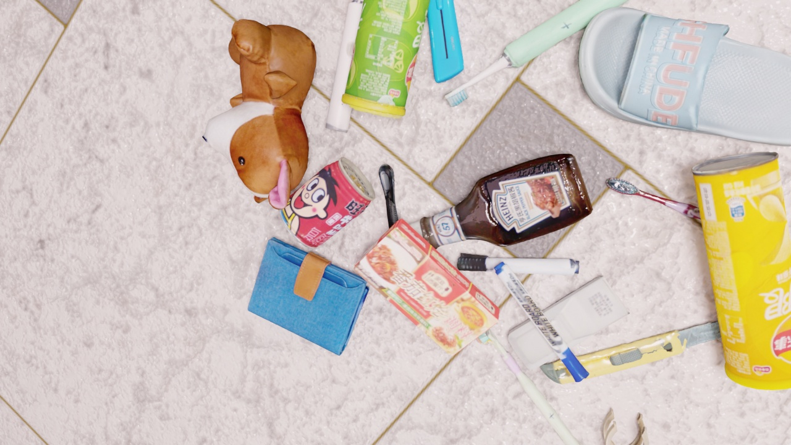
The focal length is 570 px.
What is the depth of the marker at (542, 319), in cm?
59.8
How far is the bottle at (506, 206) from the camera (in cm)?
60.9
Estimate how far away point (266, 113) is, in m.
0.558
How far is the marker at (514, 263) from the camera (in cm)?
62.1
